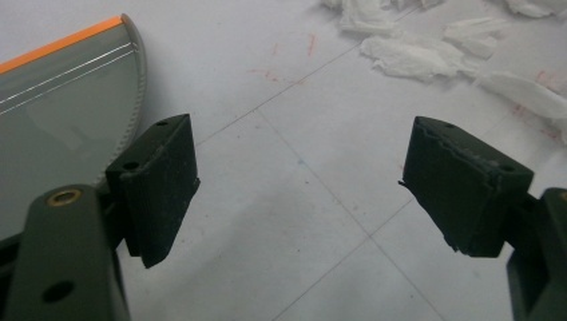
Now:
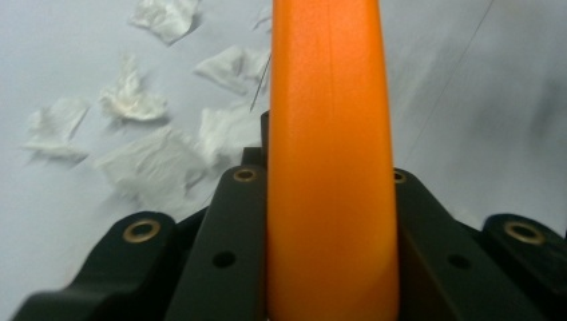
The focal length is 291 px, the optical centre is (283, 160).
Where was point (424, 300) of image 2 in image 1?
on the gripper
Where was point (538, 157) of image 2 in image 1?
out of view
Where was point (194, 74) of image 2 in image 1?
out of view
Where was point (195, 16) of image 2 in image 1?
out of view
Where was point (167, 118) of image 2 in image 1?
out of view
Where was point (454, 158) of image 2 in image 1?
out of view
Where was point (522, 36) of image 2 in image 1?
out of view
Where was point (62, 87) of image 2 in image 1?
out of view
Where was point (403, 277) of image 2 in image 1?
on the gripper
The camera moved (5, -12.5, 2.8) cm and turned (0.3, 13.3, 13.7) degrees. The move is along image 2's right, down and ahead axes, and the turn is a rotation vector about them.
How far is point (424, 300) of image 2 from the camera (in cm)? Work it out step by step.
Same point in image 1: it moves with the camera, so can't triangulate
Depth by eye: about 5.5 cm
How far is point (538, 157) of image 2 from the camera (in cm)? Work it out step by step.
Same point in image 1: out of view, so can't triangulate
Depth by eye: about 21.4 cm
